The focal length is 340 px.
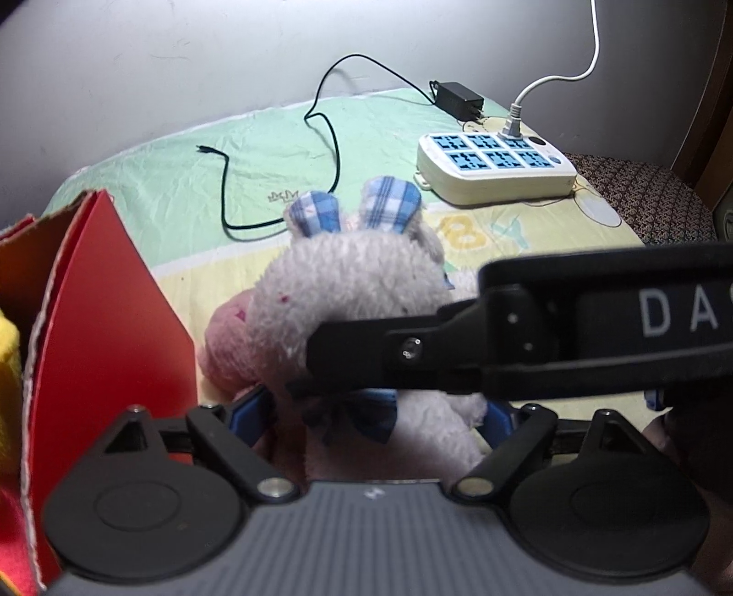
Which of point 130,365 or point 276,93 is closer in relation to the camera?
point 130,365

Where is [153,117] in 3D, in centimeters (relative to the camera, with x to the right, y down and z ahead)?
(-35.1, -29.3, 38.8)

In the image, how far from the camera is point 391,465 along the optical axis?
0.111m

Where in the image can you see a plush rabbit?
[348,293]

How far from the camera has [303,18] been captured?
0.355 m

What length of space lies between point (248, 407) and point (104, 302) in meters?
0.072

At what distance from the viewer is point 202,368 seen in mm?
174

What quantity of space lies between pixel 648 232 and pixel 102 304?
788mm

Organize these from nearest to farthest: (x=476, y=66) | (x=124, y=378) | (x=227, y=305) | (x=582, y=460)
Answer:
(x=582, y=460) → (x=124, y=378) → (x=227, y=305) → (x=476, y=66)

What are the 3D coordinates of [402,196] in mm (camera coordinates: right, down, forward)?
(13, -55, 167)

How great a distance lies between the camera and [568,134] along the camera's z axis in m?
0.645

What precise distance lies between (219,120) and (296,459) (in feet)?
1.676

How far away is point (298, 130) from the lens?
395 millimetres

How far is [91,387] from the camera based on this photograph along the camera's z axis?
0.081 m

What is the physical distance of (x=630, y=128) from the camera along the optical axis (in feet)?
2.154

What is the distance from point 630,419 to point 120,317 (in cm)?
30.2

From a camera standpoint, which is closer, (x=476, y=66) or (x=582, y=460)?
(x=582, y=460)

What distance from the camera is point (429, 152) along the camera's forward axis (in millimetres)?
305
